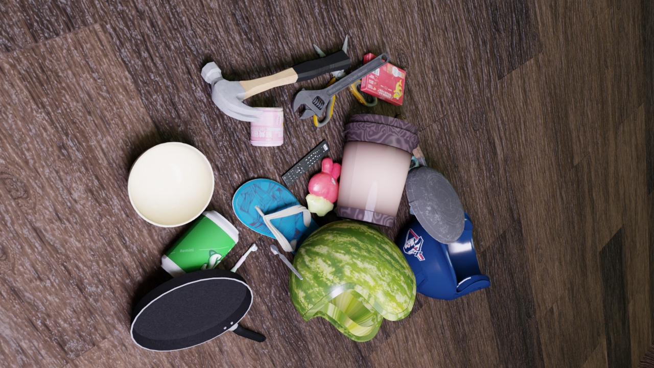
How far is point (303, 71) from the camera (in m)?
0.92
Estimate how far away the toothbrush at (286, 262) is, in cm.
96.5
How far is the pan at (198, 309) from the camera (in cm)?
93.5
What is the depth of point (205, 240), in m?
0.85
